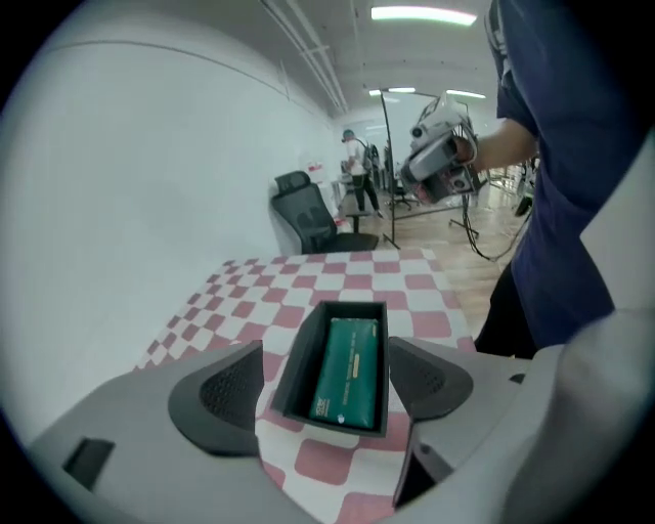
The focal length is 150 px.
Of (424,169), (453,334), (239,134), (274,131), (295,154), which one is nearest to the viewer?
(424,169)

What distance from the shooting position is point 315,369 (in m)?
0.21

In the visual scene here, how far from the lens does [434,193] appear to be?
8.00 inches

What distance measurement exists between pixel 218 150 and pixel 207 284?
0.78 meters

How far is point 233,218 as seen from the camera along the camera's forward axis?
853 mm

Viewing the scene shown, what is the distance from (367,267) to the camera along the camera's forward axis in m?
0.49

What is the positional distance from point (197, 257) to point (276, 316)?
570mm

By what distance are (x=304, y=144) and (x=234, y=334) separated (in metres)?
2.48

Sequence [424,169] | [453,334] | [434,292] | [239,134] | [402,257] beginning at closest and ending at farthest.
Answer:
1. [424,169]
2. [453,334]
3. [434,292]
4. [402,257]
5. [239,134]

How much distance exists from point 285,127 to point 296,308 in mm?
1992

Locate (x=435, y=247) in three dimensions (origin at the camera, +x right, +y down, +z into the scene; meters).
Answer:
(1.325, -0.188, 1.655)

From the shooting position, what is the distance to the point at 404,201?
2868mm

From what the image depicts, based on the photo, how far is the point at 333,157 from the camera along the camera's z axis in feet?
11.87

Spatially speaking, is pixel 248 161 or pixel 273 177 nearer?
pixel 248 161

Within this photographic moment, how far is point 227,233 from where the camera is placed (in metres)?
0.81

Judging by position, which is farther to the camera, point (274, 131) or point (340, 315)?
point (274, 131)

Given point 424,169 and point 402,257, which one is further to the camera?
point 402,257

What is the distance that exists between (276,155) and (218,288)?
136.0cm

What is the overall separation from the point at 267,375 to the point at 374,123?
5644 mm

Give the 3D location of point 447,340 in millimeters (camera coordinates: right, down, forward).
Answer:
(243, 157, 245)

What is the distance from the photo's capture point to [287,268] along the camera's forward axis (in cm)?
59.0

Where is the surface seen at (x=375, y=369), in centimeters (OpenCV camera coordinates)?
(6.5, 14.6, 18.0)

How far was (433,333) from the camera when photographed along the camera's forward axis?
267mm
